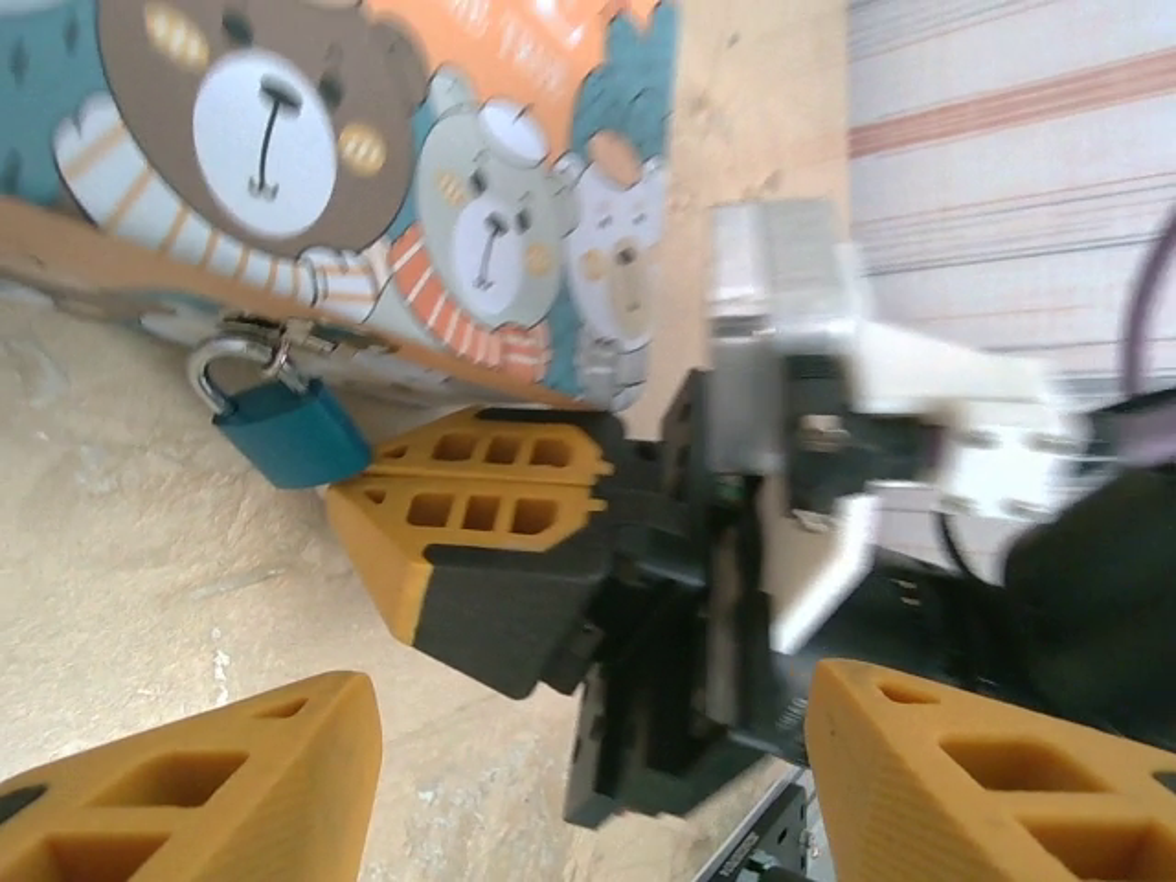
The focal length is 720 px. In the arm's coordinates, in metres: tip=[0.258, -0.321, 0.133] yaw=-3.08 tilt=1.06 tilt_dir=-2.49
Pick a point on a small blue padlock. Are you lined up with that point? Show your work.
Small blue padlock: at (287, 423)
Spot straight below the gripper: (157, 608)
Gap right in the picture: about 0.007 m
Gap up in the picture: about 0.042 m
Picture right, in the arm's axes = (cos(yaw), sin(yaw)) = (cos(-3.08), sin(-3.08)) = (-0.998, -0.062)
Picture up, in the arm's axes = (-sin(yaw), cos(yaw)) = (0.062, -0.998)
Move = gap right * picture right + gap up * picture up = 0.007 * (-0.998, -0.062) + 0.042 * (0.062, -0.998) = (-0.004, -0.042) m
Target = tip + move = (0.258, -0.321) + (-0.004, -0.042) = (0.254, -0.363) m
Length of the move = sqrt((-0.004)^2 + (-0.042)^2) = 0.042 m
Lined up (within 0.02 m)? 0.042 >= 0.02, so no
